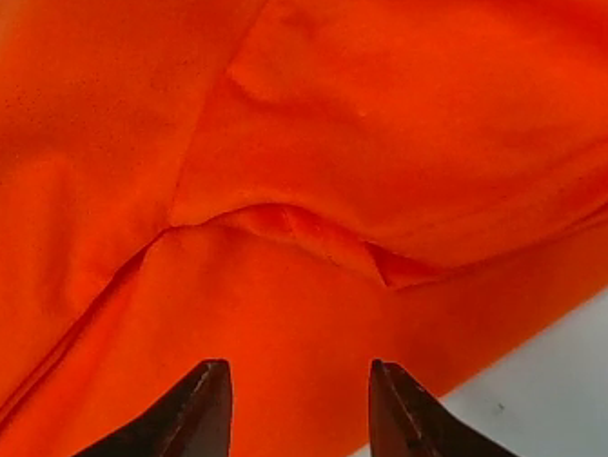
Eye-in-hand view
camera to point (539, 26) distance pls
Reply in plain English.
It's 19.2 centimetres away.

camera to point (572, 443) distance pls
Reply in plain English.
It's 21.0 centimetres away.

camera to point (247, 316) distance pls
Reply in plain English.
It's 21.6 centimetres away.

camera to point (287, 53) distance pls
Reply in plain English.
It's 20.3 centimetres away.

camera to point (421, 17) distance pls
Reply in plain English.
It's 19.6 centimetres away.

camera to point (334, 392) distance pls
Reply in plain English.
It's 21.4 centimetres away.

